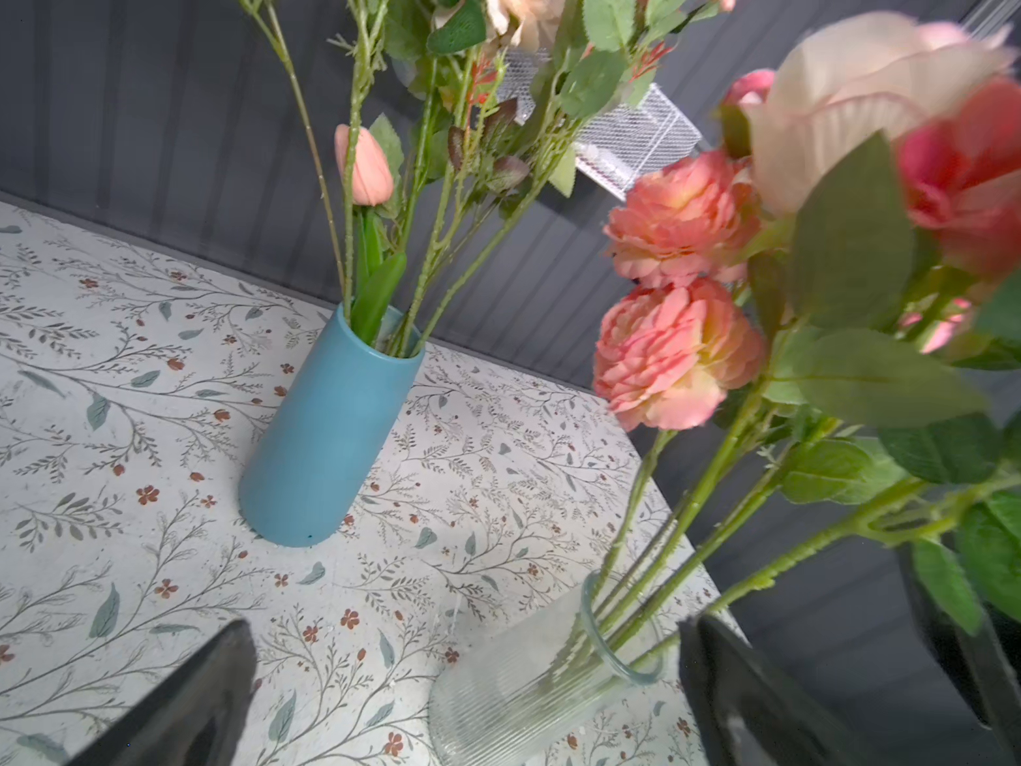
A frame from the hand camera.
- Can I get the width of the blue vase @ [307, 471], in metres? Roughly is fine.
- about 0.08 m
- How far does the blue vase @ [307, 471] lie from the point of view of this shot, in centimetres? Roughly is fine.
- about 34 cm
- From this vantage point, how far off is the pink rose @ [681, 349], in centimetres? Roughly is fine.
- about 19 cm
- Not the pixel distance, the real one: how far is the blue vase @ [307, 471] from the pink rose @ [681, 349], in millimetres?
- about 278 mm
